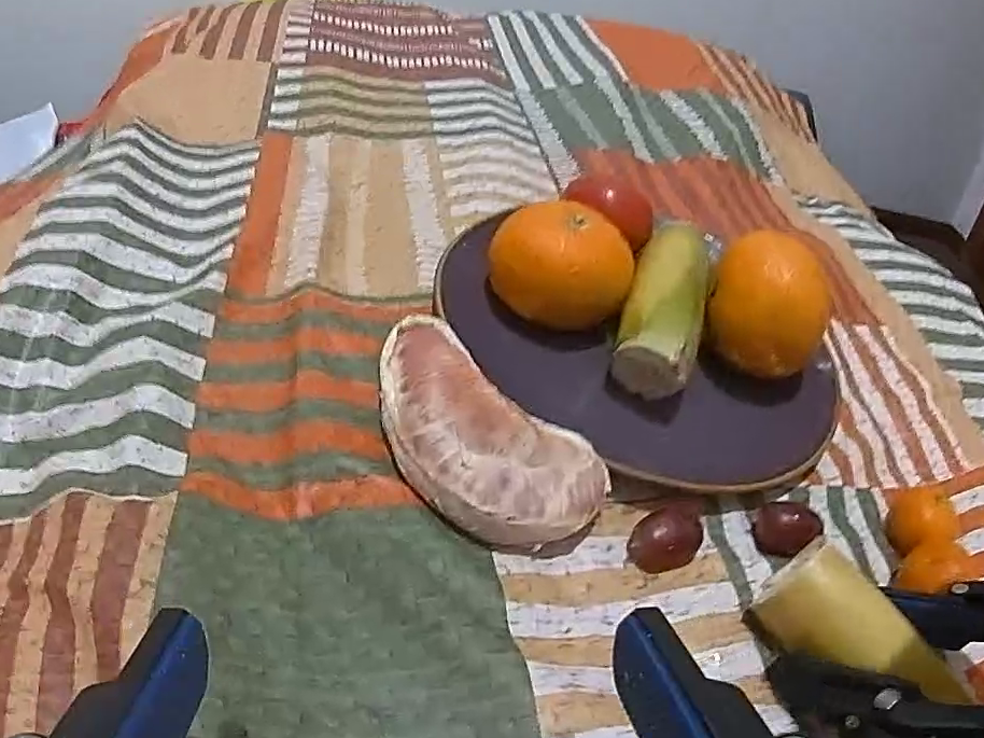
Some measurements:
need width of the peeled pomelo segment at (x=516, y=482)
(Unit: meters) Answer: About 0.046 m
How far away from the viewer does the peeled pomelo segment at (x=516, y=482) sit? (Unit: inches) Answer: About 8.2 in
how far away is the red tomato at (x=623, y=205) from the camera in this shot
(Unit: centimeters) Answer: About 29.8 cm
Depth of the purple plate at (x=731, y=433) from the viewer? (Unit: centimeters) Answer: About 25.7 cm
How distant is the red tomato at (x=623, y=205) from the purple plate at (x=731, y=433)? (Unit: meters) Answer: About 0.124 m
